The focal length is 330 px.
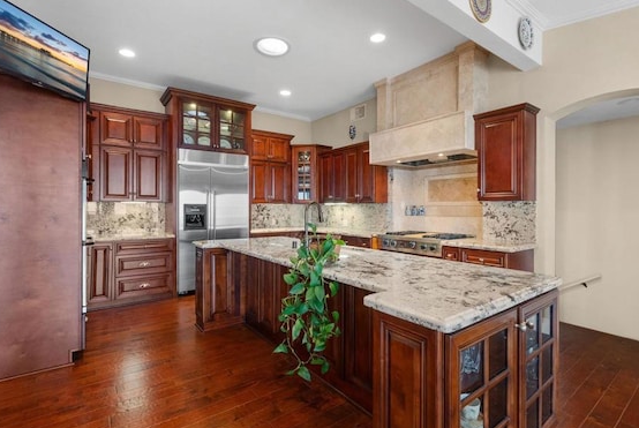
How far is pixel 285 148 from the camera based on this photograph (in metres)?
6.10

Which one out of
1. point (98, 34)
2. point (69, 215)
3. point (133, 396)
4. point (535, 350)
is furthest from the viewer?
point (98, 34)

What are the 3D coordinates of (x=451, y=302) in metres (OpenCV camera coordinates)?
(0.52, 0.35, 1.27)

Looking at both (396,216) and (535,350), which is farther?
(396,216)

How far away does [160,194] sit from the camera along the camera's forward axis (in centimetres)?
482

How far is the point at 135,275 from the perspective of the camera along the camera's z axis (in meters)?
4.35

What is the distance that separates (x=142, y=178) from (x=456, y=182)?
4.38 metres

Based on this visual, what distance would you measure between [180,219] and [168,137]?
4.02 feet

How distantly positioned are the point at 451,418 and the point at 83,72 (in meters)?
3.33

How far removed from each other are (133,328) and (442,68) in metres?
4.65

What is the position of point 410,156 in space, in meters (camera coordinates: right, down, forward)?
(1.18, -0.75, 4.18)

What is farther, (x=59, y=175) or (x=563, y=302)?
(x=563, y=302)

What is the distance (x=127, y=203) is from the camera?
4854 millimetres

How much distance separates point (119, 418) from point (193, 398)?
0.41m

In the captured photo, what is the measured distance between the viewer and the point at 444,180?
178 inches

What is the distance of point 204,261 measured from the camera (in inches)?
130

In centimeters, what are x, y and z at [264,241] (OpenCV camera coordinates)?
(-57, 29, 345)

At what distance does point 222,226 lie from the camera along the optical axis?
499cm

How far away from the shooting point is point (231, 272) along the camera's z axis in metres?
3.43

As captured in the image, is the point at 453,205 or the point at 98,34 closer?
the point at 98,34

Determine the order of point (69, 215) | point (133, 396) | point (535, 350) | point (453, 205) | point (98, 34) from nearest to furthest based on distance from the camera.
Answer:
point (535, 350) → point (133, 396) → point (69, 215) → point (98, 34) → point (453, 205)

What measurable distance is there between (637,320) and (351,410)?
3.79 metres

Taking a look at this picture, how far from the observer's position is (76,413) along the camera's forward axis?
6.65ft
